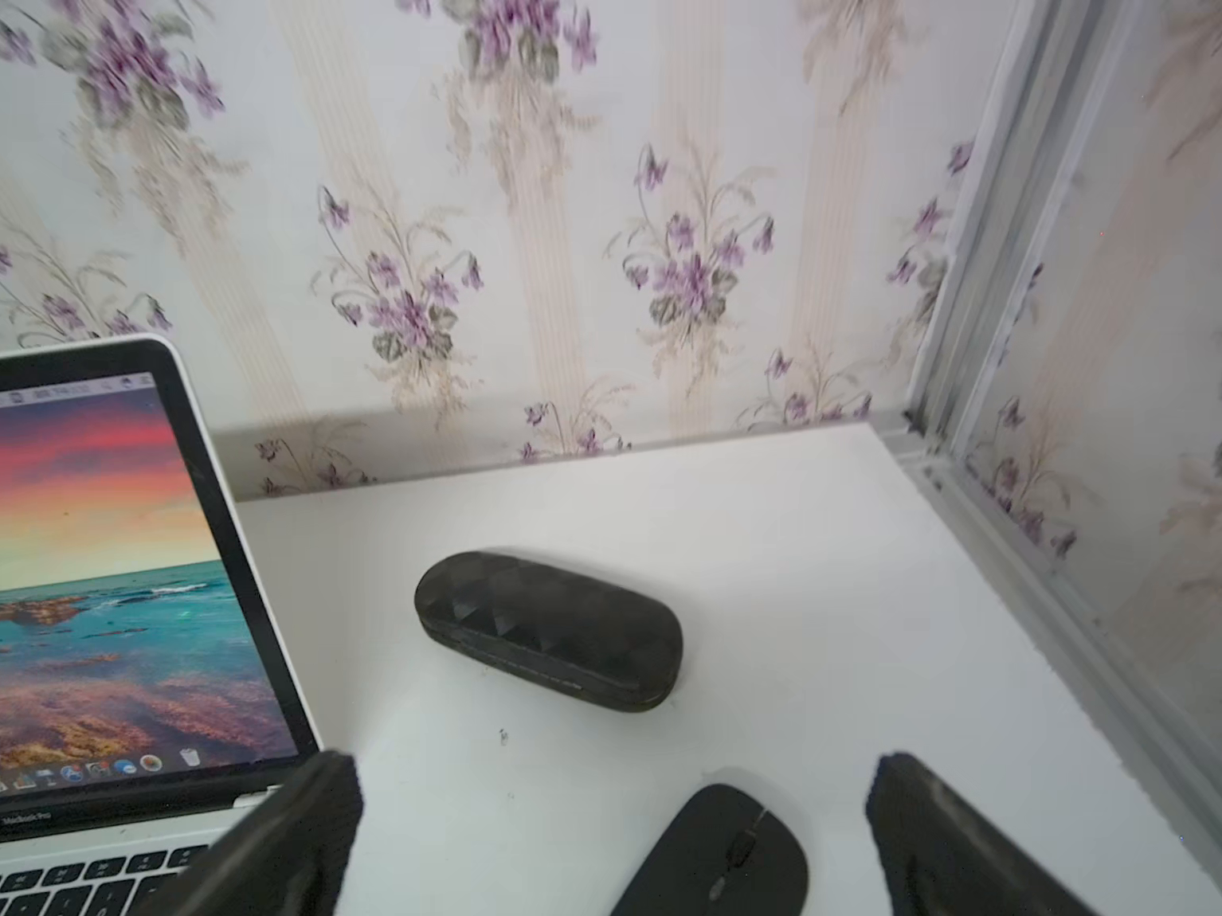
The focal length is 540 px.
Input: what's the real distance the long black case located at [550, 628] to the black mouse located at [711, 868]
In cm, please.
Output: 12.2 cm
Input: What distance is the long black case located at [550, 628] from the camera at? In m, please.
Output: 0.284 m
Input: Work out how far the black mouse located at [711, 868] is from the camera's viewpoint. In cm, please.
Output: 21.4 cm
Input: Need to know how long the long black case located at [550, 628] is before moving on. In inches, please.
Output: 6.1 in
